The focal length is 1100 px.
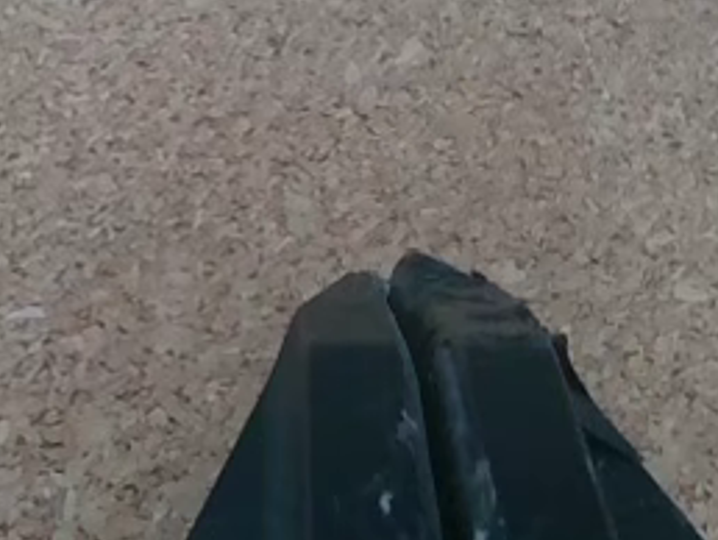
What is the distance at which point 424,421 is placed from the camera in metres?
0.074

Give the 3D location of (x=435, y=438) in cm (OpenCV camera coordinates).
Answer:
(0.5, 1.1, 7.2)

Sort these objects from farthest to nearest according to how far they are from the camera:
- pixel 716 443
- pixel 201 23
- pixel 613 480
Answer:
pixel 201 23
pixel 716 443
pixel 613 480

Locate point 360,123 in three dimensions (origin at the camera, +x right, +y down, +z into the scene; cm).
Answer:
(0.0, -1.7, 12.9)

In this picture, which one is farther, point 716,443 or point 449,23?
point 449,23

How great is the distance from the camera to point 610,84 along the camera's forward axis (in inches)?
5.44

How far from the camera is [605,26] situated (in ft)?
0.479

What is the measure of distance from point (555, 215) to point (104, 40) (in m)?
0.059

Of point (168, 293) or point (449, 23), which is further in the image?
point (449, 23)

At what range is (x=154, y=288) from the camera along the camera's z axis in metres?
0.111

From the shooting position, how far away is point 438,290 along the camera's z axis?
3.68 inches

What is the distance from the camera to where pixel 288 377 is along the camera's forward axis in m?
0.084

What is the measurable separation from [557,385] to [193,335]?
0.141 ft

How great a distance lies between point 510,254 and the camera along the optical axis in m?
0.119

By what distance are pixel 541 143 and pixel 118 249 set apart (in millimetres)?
51

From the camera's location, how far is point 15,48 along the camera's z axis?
0.433ft

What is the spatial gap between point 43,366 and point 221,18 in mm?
56

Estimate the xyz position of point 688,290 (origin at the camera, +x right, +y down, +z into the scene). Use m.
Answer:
(0.035, 0.002, 0.118)

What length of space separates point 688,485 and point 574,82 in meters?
0.056

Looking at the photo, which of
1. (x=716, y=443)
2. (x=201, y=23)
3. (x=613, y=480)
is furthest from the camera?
(x=201, y=23)

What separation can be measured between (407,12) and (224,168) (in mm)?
38

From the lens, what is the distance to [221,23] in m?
0.138
